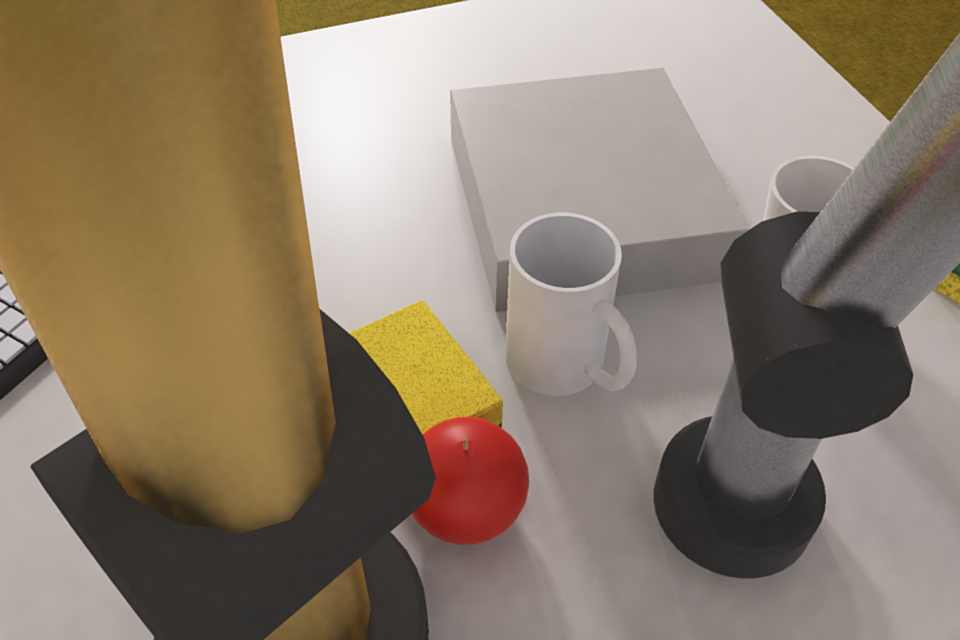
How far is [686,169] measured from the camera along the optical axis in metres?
0.702

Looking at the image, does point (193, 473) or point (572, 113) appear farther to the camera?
point (572, 113)

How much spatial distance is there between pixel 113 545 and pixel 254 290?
12.5 cm

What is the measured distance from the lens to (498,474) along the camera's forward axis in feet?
1.696

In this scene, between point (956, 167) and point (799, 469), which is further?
point (799, 469)

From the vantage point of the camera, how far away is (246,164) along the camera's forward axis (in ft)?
0.716

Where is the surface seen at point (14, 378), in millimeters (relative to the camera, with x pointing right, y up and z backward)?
(-314, -39, -625)

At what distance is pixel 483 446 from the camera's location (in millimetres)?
523

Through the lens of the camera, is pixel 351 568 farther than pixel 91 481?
Yes

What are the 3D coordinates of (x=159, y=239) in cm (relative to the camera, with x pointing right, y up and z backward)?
(-7.4, 1.9, -21.5)

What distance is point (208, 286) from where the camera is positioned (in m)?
0.233

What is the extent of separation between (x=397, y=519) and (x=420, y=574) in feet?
0.549

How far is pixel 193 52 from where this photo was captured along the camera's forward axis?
0.187m

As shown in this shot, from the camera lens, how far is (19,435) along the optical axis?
60.6 centimetres

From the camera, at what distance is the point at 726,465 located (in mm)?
505

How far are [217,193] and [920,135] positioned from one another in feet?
0.859

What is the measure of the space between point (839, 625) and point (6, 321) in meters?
0.575
